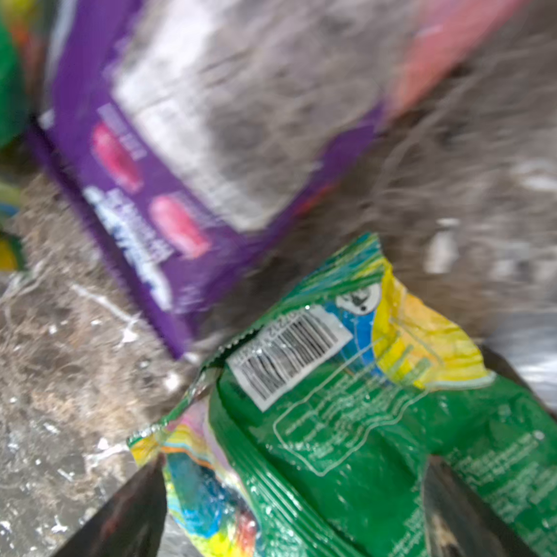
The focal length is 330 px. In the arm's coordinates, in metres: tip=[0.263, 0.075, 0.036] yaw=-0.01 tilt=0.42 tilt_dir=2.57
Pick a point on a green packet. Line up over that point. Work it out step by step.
Green packet: at (354, 386)
Spot straight below the gripper: (290, 477)
Error right in the image: about 0.017 m
Error up in the image: about 0.026 m
Image right, in the arm's axes = (cos(yaw), sin(yaw)) = (cos(-0.01), sin(-0.01)) = (1.000, -0.010)
Image up, in the arm's axes = (-sin(yaw), cos(yaw)) = (0.010, 1.000)
Move = error right * image right + error up * image up = 0.017 * (1.000, -0.010) + 0.026 * (0.010, 1.000) = (0.017, 0.026) m
New position = tip + move = (0.263, 0.075) + (0.017, 0.026) = (0.280, 0.101) m
Length of the move = sqrt(0.017^2 + 0.026^2) = 0.031 m
Already lined up (within 0.02 m)? 0.031 >= 0.02, so no
